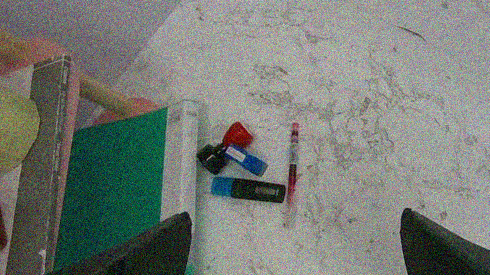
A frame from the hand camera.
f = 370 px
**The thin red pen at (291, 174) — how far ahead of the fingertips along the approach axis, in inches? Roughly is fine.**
9 inches

